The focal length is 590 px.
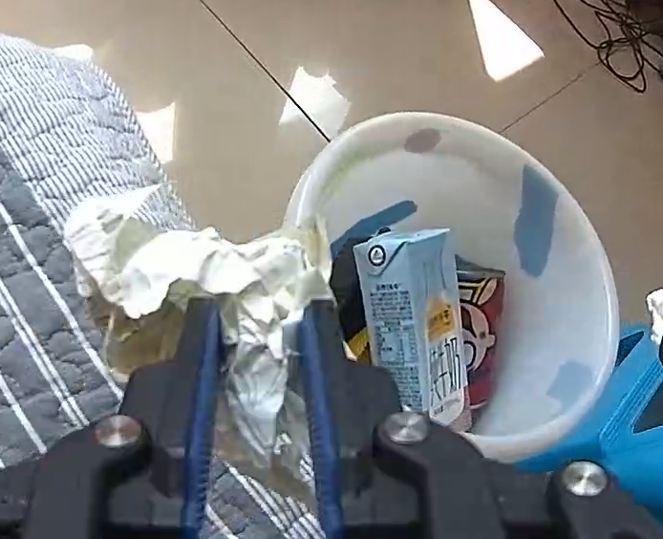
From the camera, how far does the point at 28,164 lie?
10.48 inches

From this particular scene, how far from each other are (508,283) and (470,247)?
3.7 centimetres

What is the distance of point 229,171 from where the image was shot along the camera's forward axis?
2.091 feet

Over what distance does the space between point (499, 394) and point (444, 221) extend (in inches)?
4.70

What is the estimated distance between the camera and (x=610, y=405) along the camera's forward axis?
48.7 centimetres

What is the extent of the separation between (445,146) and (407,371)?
0.13 meters

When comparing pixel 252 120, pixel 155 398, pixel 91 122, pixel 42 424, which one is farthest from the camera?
pixel 252 120

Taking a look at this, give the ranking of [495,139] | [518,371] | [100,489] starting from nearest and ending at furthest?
1. [100,489]
2. [495,139]
3. [518,371]

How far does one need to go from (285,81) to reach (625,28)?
0.83 m

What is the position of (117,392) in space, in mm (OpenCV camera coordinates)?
(-90, 56, 240)

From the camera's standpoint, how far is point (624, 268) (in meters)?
0.76

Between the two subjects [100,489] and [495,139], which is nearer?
[100,489]

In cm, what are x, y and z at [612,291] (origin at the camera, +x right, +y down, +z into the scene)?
(15.7, 1.7, 30.3)

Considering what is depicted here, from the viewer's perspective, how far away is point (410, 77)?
0.79 meters

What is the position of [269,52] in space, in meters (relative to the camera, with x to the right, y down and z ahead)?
(-0.079, -0.286, 0.735)

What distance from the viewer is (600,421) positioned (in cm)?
47.3

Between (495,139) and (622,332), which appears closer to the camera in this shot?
(495,139)

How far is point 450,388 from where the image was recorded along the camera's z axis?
1.045 feet

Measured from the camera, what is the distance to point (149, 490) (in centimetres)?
7.2

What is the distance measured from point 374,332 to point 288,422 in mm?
186

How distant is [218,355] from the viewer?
0.11 metres

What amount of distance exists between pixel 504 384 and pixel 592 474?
304 millimetres
